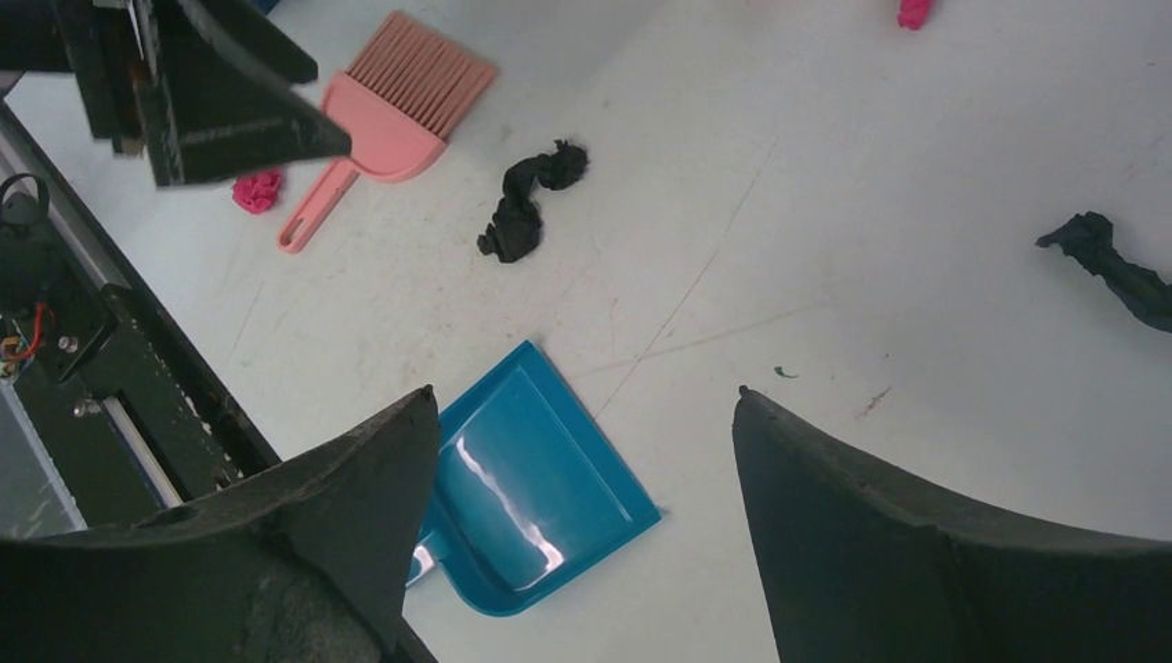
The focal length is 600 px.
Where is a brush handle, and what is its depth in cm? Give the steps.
Location: (339, 176)
Endpoints: (283, 249), (349, 162)
Span in pixels = sqrt((349 - 283)^2 + (249 - 162)^2) = 109 px
Real span: about 8.1 cm
Depth = focal length * real span / span in pixels = 600 * 8.1 / 109 = 44.6 cm
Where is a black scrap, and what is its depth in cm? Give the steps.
Location: (510, 238)
Endpoints: (492, 253), (566, 141)
Span in pixels = sqrt((566 - 492)^2 + (253 - 141)^2) = 134 px
Real span: about 8.5 cm
Depth = focal length * real span / span in pixels = 600 * 8.5 / 134 = 38.1 cm
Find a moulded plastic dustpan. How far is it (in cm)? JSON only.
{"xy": [539, 504], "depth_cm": 33.9}
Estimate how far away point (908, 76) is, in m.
0.330
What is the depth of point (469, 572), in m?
0.332
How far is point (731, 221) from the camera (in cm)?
34.2
